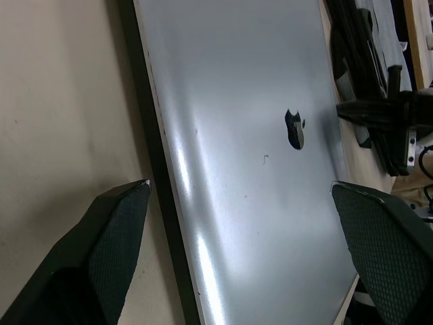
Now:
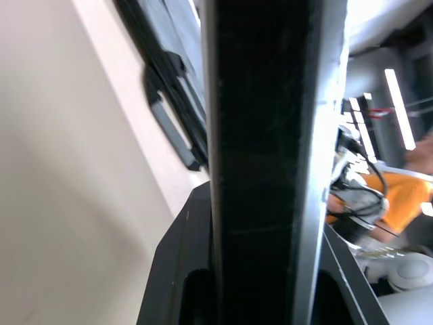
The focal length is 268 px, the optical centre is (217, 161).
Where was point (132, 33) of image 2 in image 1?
out of view
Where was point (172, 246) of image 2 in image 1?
on the gripper
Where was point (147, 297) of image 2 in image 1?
on the gripper
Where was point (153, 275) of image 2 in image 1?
on the gripper
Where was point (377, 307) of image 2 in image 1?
on the gripper
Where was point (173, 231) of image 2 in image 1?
on the gripper
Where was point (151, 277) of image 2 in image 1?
on the gripper
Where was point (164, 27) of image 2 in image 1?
out of view
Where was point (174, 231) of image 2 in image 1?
on the gripper
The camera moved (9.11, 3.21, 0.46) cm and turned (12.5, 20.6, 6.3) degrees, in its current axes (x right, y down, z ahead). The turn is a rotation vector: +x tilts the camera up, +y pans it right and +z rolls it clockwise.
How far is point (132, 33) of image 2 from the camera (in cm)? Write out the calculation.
Match in image 1: out of view, so can't triangulate
Estimated depth ≈ 35.5 cm
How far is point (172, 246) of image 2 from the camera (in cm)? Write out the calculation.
Match in image 1: it moves with the camera, so can't triangulate
Estimated depth ≈ 6.2 cm
